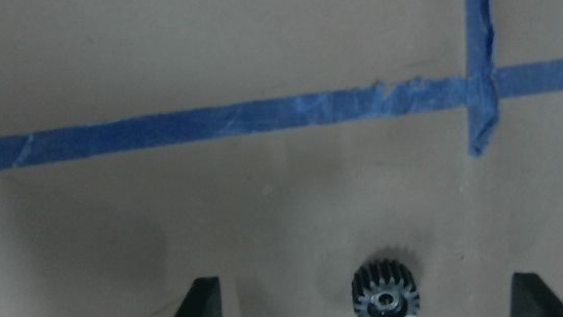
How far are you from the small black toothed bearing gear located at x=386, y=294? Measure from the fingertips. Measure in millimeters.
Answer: 8
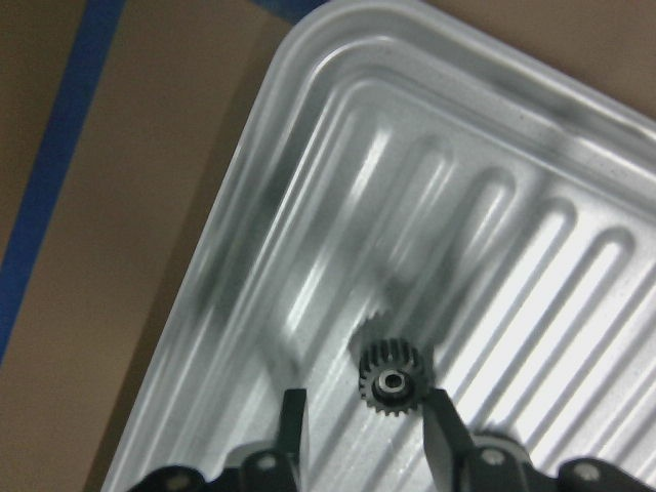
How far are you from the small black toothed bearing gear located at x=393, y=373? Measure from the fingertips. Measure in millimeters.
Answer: 23
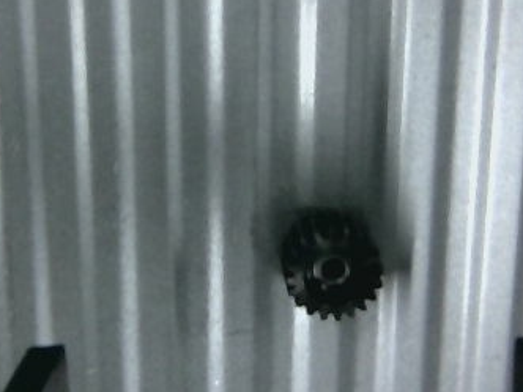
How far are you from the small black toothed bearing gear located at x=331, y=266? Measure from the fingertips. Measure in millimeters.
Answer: 23
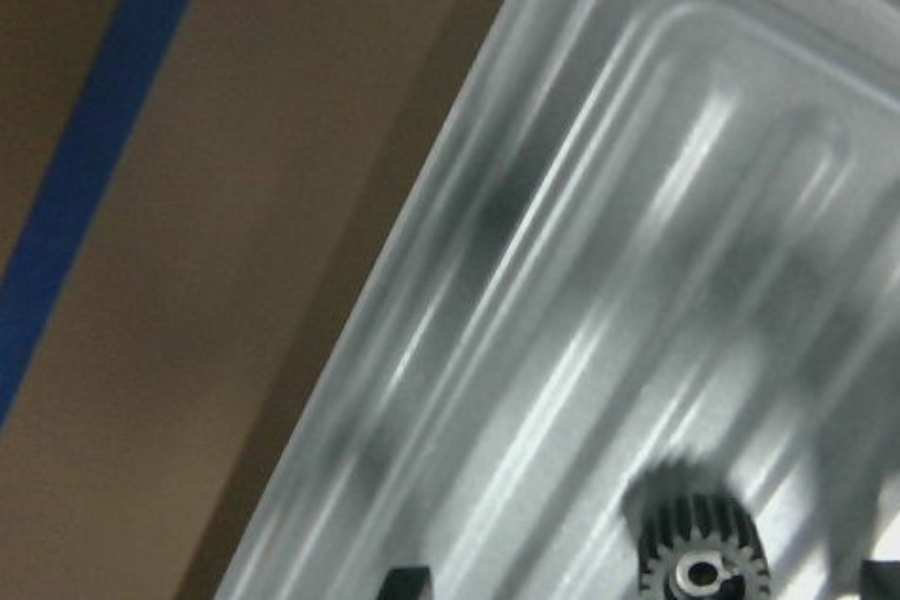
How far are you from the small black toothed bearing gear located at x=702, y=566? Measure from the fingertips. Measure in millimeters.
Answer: 17
